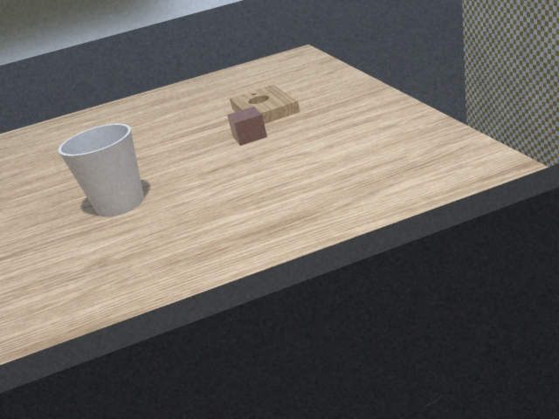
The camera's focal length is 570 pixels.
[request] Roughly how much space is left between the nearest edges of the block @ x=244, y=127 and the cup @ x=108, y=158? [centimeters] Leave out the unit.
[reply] 14
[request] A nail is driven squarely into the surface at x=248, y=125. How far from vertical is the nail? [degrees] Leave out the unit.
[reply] 90
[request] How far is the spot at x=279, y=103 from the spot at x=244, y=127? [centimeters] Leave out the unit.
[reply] 9
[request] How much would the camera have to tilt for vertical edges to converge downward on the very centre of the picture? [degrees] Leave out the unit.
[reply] 60
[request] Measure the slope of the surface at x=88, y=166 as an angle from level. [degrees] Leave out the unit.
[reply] 82
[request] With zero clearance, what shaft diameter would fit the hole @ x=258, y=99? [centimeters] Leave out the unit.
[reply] 3
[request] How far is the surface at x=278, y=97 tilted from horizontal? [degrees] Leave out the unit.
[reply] 0
